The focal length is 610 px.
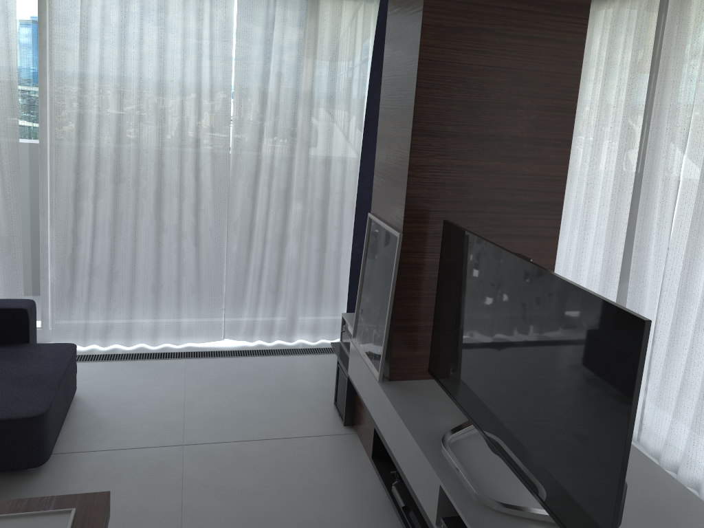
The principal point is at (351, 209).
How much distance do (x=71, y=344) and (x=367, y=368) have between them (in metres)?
1.73

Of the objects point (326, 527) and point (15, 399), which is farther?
point (15, 399)

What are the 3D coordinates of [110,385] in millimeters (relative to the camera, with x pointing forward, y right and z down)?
(3614, -1438, 1045)

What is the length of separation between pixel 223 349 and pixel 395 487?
6.63 feet

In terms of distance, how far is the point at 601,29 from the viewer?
3724 mm

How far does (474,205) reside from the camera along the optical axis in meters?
2.76

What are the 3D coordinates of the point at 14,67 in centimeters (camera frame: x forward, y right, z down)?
(372, -207, -87)

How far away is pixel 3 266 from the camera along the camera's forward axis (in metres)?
3.93

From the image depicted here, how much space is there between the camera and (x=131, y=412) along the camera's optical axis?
3.33 meters

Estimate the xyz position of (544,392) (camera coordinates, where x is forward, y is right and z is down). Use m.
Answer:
(1.86, 0.59, 0.56)

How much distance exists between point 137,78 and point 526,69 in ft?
8.02

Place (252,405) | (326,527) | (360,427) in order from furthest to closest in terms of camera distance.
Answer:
(252,405), (360,427), (326,527)

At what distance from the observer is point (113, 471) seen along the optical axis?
280 cm

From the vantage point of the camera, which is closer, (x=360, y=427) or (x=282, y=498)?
(x=282, y=498)

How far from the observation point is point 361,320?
3139mm

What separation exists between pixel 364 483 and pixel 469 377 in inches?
36.0

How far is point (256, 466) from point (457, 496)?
1261 mm

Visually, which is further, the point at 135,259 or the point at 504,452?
the point at 135,259

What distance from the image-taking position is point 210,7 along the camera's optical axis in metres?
3.86

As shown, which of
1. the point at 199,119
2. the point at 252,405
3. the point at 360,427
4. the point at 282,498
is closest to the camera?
the point at 282,498

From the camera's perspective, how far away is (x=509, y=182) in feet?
9.11

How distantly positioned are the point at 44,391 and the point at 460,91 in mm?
2395

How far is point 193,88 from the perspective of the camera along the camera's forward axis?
3.97m
